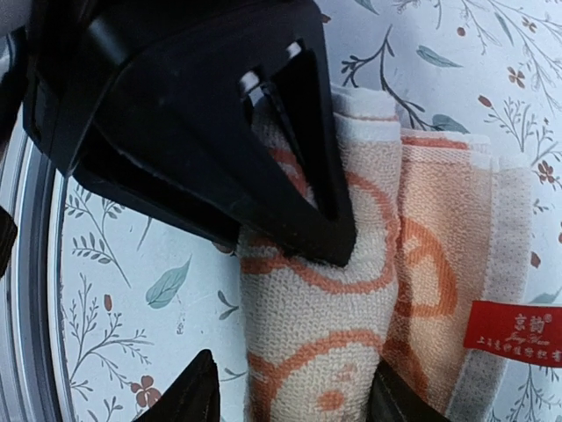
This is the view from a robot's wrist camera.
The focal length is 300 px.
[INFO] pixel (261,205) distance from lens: 61 millimeters.
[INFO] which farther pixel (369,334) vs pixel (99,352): Pixel (99,352).
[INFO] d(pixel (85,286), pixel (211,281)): 75 millimeters.
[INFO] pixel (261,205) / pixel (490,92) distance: 145 millimeters.
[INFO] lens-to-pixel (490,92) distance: 125 millimeters.
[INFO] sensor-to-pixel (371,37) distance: 139 millimeters.
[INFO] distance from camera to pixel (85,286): 132 millimeters.
